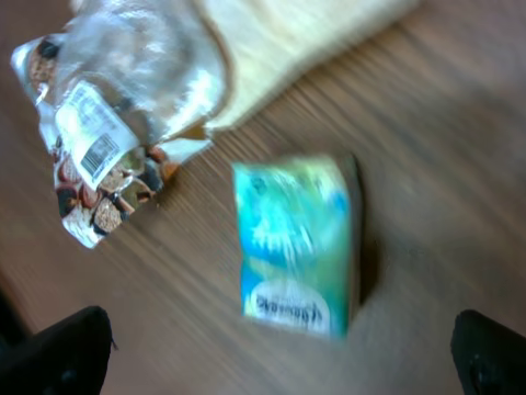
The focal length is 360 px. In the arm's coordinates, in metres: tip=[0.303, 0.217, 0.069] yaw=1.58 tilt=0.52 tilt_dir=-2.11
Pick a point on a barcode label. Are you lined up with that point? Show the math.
Barcode label: at (98, 136)
Where the gripper would land: (340, 267)
Gap right in the picture ≈ -0.137 m
Gap up in the picture ≈ 0.050 m
Picture right, in the arm's axes = (cos(yaw), sin(yaw)) = (cos(1.58), sin(1.58)) = (-0.009, 1.000)
Picture up, in the arm's axes = (-sin(yaw), cos(yaw)) = (-1.000, -0.009)
Move = gap right × picture right + gap up × picture up = -0.137 × (-0.009, 1.000) + 0.050 × (-1.000, -0.009) = (-0.049, -0.137) m
New position = tip + move = (0.303, 0.217) + (-0.049, -0.137) = (0.254, 0.080) m
Length of the move = √((-0.049)² + (-0.137)²) = 0.145 m
Lined up (within 0.02 m)? 0.145 ≥ 0.02, so no
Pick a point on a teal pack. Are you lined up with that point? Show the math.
Teal pack: at (295, 206)
Where the gripper would land: (340, 267)
Gap right in the picture ≈ -0.018 m
Gap up in the picture ≈ 0.023 m
Picture right, in the arm's axes = (cos(yaw), sin(yaw)) = (cos(1.58), sin(1.58)) = (-0.009, 1.000)
Picture up, in the arm's axes = (-sin(yaw), cos(yaw)) = (-1.000, -0.009)
Move = gap right × picture right + gap up × picture up = -0.018 × (-0.009, 1.000) + 0.023 × (-1.000, -0.009) = (-0.023, -0.018) m
New position = tip + move = (0.303, 0.217) + (-0.023, -0.018) = (0.280, 0.199) m
Length of the move = √((-0.023)² + (-0.018)²) = 0.029 m
Lined up (within 0.02 m)? 0.029 ≥ 0.02, so no
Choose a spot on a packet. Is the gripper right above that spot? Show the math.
Packet: at (123, 78)
Where the gripper would land: (340, 267)
Gap right in the picture ≈ -0.126 m
Gap up in the picture ≈ 0.081 m
Picture right, in the arm's axes = (cos(yaw), sin(yaw)) = (cos(1.58), sin(1.58)) = (-0.009, 1.000)
Picture up, in the arm's axes = (-sin(yaw), cos(yaw)) = (-1.000, -0.009)
Move = gap right × picture right + gap up × picture up = -0.126 × (-0.009, 1.000) + 0.081 × (-1.000, -0.009) = (-0.080, -0.127) m
New position = tip + move = (0.303, 0.217) + (-0.080, -0.127) = (0.223, 0.090) m
Length of the move = √((-0.080)² + (-0.127)²) = 0.150 m
Lined up (within 0.02 m)? 0.150 ≥ 0.02, so no
